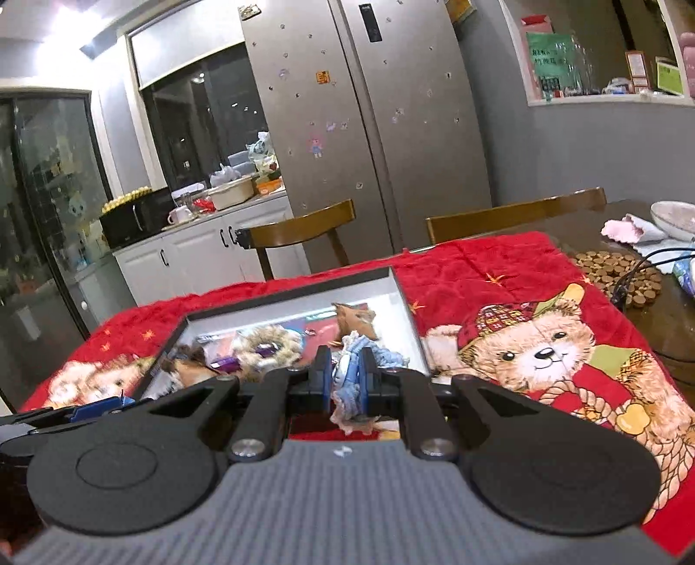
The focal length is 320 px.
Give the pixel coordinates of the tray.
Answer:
(408, 322)

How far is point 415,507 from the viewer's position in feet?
0.131

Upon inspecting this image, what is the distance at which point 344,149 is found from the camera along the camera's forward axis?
4.323ft

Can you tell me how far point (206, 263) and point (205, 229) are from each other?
8.65 inches

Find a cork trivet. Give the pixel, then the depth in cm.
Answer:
(616,274), 33.1 cm

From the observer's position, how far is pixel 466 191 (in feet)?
4.559

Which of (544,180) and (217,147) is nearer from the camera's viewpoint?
(544,180)

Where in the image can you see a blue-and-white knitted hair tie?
[347, 381]

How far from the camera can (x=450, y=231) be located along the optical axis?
0.659 meters

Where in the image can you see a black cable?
(643, 265)

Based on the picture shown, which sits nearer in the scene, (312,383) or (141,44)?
(312,383)

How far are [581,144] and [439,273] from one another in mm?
787

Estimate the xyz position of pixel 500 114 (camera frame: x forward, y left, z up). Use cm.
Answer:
(116.8, -68.4, 70.6)

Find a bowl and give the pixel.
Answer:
[676, 217]

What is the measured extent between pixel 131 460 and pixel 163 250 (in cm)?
212.1

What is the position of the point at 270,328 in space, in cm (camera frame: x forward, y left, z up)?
(36.5, 8.4, -6.0)

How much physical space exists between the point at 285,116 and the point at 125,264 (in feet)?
4.988

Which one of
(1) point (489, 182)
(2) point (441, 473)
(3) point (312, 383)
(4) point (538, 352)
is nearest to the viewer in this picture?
(2) point (441, 473)

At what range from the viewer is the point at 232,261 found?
1.888m

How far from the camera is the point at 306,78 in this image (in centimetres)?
118.9

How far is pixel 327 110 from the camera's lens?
125.0 centimetres

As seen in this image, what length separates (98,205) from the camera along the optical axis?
187.9 centimetres
